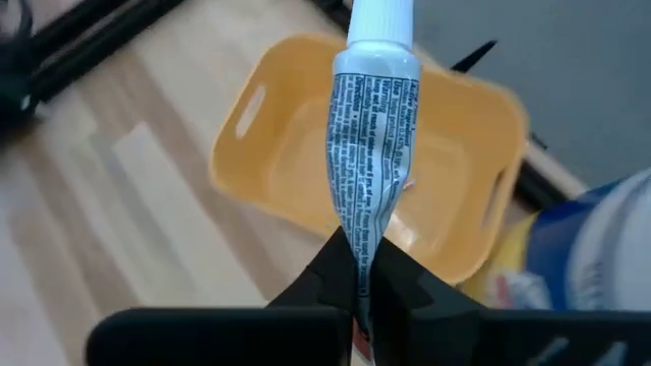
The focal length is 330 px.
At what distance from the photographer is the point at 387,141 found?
0.281 feet

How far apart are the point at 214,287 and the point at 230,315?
290 millimetres

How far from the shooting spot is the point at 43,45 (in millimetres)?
389

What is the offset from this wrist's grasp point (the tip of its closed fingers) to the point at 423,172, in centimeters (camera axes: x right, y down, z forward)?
(7.7, -2.9, 18.8)

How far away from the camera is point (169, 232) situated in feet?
1.049

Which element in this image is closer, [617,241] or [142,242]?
[617,241]

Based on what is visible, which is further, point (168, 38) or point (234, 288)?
point (168, 38)

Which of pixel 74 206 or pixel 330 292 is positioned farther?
pixel 74 206

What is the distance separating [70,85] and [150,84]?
10.6cm

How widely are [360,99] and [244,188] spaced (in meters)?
0.204

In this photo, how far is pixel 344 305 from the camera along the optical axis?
5.9 cm

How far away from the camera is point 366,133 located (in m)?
0.085

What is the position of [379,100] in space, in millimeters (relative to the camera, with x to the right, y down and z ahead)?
(14, -22, 85)

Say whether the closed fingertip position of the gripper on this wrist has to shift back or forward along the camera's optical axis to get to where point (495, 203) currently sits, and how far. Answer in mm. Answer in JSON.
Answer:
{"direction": "forward", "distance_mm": 108}

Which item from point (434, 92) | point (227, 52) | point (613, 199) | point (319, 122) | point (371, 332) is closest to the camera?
point (371, 332)

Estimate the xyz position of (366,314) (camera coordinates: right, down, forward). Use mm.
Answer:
(11, 35, 87)

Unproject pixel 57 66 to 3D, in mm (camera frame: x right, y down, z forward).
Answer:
(-315, -138, 383)

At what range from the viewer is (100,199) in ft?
1.118

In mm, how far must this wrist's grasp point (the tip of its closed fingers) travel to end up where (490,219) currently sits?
145

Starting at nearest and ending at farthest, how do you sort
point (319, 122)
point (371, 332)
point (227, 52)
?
point (371, 332), point (319, 122), point (227, 52)

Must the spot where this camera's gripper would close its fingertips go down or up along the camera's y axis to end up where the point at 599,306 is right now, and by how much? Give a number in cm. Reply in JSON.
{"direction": "down", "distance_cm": 2.0}

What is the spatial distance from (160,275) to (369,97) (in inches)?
11.79

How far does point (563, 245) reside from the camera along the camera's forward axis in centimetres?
13.3

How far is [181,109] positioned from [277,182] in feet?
0.476

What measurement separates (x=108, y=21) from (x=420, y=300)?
0.490 m

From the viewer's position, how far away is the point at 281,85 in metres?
0.287

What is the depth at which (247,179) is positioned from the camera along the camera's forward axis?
28.4 cm
